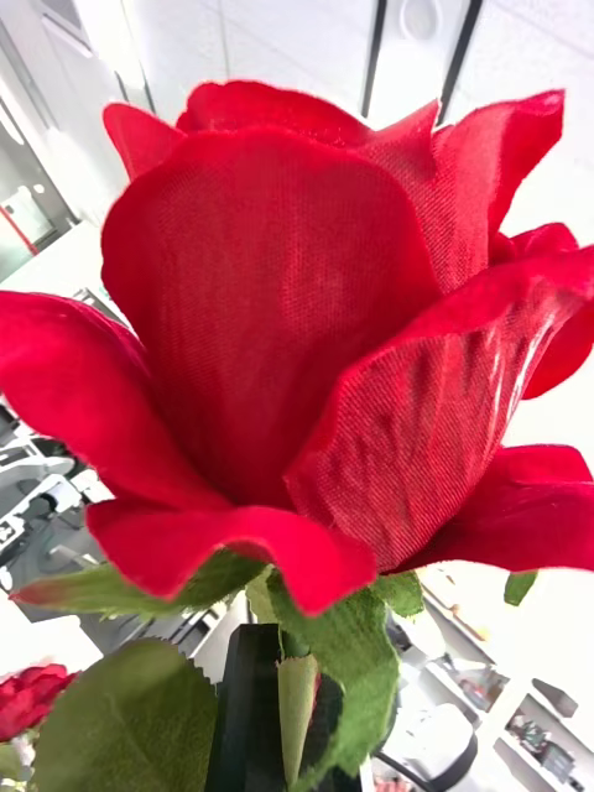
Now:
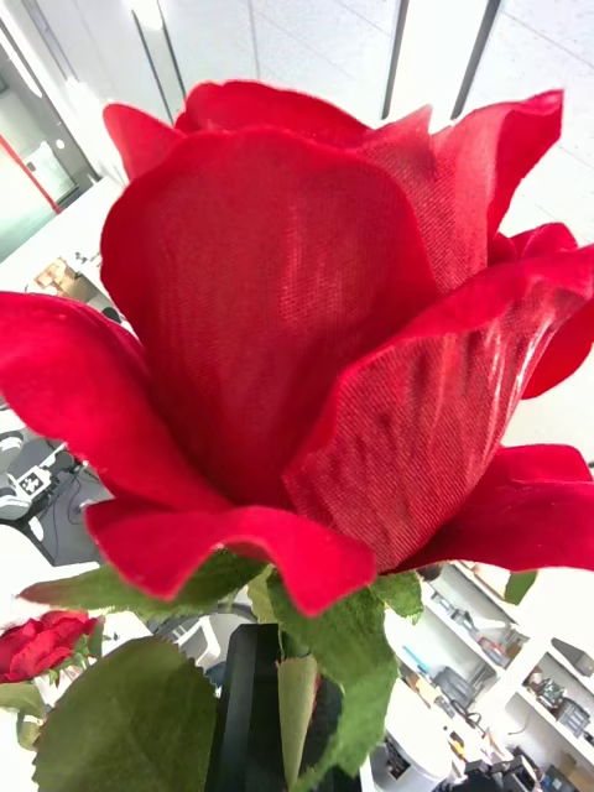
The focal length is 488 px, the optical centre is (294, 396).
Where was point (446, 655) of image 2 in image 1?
[426, 699]
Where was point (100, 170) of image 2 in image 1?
[79, 214]
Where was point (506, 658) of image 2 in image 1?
[488, 701]
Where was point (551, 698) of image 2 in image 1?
[534, 742]
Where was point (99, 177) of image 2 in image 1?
[78, 221]
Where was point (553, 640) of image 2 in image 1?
[534, 680]
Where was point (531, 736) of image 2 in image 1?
[517, 782]
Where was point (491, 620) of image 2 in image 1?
[472, 661]
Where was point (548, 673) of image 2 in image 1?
[530, 716]
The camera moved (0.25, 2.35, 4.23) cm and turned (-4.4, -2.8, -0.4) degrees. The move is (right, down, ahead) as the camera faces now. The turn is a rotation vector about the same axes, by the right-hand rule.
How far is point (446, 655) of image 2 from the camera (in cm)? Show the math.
Match in image 1: (426, 699)
Lens distortion: small
With the camera's turn undone = (426, 699) rotated by (4.4, 2.8, 0.4) degrees = (444, 654)
Parallax in x = 444 − 446 = -2 px, too small to triangulate
Estimated depth ≈ 479.8 cm
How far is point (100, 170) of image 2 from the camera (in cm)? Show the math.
Match in image 1: (79, 214)
Lens distortion: small
With the camera's turn undone = (79, 214) rotated by (4.4, 2.8, 0.4) degrees = (102, 173)
Parallax in y = 173 − 170 = 3 px, too small to triangulate
Estimated depth ≈ 646.9 cm
